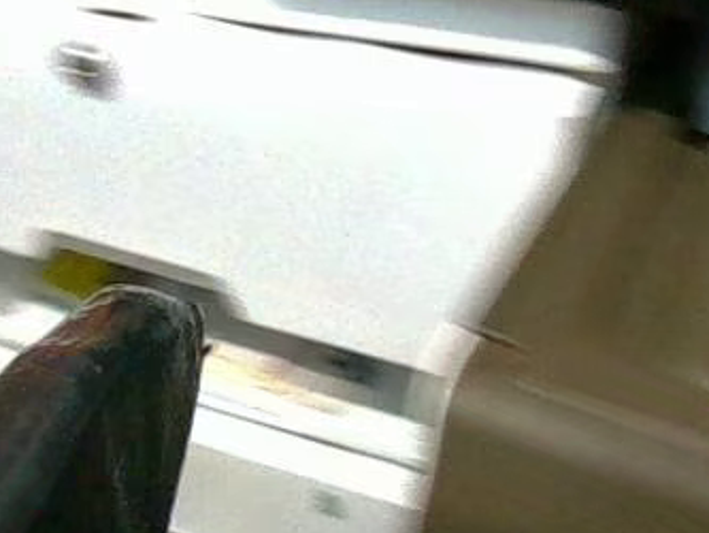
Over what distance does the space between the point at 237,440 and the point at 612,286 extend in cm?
31.3

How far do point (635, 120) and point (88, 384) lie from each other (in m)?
0.309

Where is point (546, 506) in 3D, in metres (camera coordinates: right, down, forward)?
(0.051, 0.064, 0.226)

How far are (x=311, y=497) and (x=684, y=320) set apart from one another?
32.0 cm

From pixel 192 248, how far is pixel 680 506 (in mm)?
270

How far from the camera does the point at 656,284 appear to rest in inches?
10.56

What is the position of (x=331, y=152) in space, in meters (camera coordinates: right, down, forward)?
(-0.009, -0.046, 0.349)

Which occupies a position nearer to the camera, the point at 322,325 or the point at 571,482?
the point at 571,482

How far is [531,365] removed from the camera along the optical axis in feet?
0.777

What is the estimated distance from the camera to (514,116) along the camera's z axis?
1.020ft

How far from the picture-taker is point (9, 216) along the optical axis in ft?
1.486

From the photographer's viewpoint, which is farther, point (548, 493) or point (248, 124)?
point (248, 124)

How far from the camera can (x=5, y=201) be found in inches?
17.58

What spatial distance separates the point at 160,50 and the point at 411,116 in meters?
0.105

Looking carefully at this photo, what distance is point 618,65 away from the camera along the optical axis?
325 millimetres

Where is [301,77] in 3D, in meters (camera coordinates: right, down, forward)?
(-0.020, -0.072, 0.332)

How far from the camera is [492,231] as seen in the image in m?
0.345

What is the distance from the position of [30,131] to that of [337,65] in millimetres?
163

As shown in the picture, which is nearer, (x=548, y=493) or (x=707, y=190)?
(x=548, y=493)

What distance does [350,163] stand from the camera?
0.350 metres

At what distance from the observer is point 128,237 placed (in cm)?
42.8
